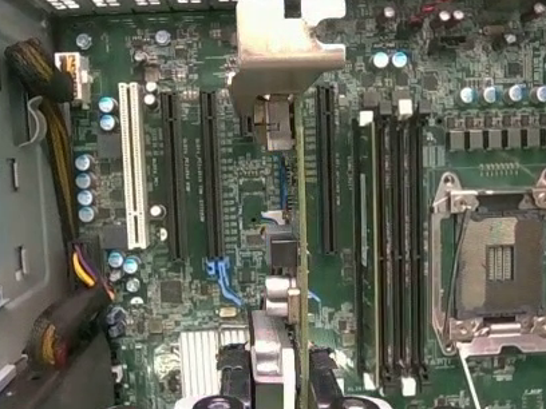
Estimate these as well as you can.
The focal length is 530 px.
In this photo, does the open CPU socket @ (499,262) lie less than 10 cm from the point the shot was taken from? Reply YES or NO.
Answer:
NO
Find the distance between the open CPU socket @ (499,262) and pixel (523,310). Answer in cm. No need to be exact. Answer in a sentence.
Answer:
The Euclidean distance from the open CPU socket @ (499,262) to pixel (523,310) measures 3 cm.
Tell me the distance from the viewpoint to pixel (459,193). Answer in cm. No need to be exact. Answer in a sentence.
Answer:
The picture puts pixel (459,193) at a depth of 29 cm.
